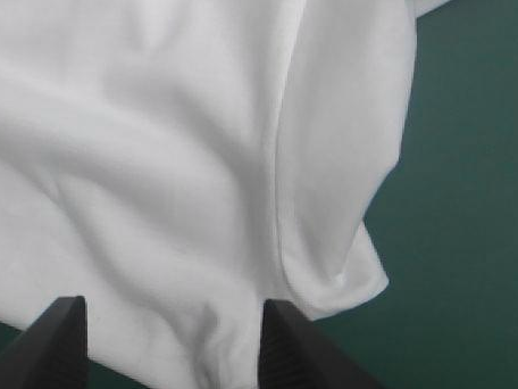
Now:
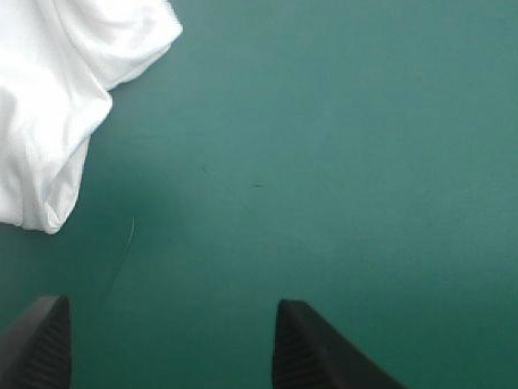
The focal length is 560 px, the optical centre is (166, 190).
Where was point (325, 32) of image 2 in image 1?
out of view
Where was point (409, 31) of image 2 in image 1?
out of view
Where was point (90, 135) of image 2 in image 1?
hidden
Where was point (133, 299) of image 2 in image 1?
out of view
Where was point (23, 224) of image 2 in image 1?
out of view
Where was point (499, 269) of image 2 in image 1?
out of view
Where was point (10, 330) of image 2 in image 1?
on the gripper
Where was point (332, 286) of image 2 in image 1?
out of view
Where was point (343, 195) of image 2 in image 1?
out of view
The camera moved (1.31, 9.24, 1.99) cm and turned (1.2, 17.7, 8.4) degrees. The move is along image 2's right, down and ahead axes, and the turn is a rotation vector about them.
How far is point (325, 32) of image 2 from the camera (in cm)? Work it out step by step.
Match in image 1: out of view, so can't triangulate
Depth ≈ 24.1 cm
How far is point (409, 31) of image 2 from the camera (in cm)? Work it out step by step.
Match in image 1: out of view, so can't triangulate
Depth ≈ 24.7 cm
